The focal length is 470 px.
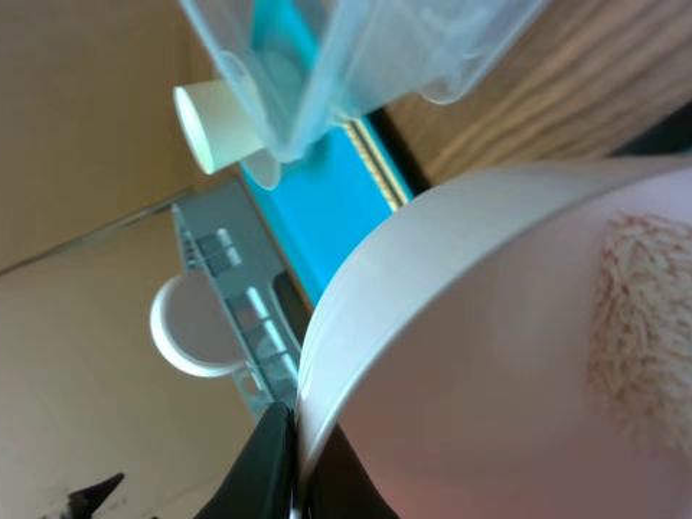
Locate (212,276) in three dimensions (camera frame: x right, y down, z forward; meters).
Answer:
(-0.189, 0.023, 0.646)

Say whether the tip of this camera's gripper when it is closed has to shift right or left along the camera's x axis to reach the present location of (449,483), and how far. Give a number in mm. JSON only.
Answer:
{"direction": "right", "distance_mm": 39}

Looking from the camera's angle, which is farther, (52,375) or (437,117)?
(52,375)

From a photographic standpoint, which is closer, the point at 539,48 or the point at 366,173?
the point at 539,48

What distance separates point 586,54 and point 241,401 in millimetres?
1121

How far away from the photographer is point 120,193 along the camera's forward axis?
94.4 centimetres

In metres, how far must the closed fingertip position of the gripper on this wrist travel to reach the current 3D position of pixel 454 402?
0.06

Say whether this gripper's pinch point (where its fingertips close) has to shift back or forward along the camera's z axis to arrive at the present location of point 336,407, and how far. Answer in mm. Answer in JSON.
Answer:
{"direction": "back", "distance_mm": 23}

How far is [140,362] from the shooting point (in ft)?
3.62

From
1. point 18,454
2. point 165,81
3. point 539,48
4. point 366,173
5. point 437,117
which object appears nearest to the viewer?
point 539,48

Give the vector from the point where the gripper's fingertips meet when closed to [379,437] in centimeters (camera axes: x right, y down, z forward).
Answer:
(1.9, 1.3, 3.3)

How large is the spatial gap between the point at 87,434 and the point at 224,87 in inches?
39.06

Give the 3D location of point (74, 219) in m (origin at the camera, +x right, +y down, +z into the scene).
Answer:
(-0.580, -0.085, 0.939)

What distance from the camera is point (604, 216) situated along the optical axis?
117mm

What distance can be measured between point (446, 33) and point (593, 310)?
0.15 metres

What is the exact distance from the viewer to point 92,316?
1.09 metres

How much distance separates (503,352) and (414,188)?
0.18 meters

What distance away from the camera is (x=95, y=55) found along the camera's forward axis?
559mm

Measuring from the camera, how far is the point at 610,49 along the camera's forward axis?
0.577ft

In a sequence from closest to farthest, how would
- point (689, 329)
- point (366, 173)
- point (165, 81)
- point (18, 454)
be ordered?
point (689, 329) < point (366, 173) < point (165, 81) < point (18, 454)

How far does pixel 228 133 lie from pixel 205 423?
93.2 cm

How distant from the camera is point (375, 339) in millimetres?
73

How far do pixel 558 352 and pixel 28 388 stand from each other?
121.8 centimetres

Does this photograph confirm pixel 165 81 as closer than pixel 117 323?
Yes

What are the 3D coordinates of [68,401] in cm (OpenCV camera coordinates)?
(-65.2, 33.5, 103.2)

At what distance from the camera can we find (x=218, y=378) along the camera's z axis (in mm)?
1150

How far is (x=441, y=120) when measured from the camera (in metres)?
0.27
